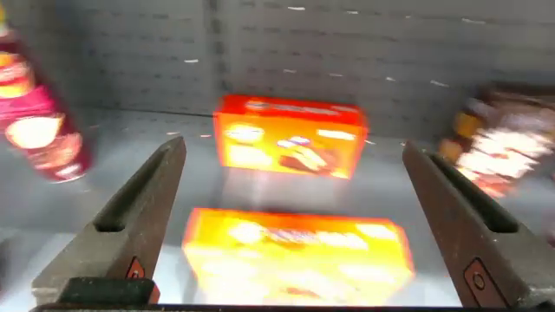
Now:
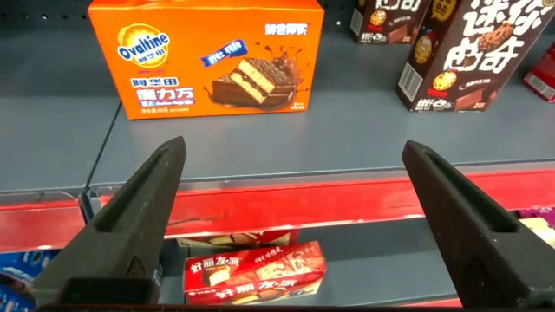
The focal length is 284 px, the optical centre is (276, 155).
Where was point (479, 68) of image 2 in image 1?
out of view
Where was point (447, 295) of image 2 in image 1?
out of view
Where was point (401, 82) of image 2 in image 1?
hidden
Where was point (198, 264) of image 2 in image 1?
out of view
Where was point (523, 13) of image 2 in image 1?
out of view
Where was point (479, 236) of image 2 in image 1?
on the gripper
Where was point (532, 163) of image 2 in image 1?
out of view
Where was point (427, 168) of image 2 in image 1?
on the gripper
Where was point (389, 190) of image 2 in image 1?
out of view
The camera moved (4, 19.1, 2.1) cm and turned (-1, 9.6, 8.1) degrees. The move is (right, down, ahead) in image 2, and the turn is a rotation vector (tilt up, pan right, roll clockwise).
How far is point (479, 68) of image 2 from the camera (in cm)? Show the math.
In image 1: out of view, so can't triangulate
Estimated depth: about 27.7 cm
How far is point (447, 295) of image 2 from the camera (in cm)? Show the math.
In image 1: out of view, so can't triangulate
Estimated depth: about 60.7 cm
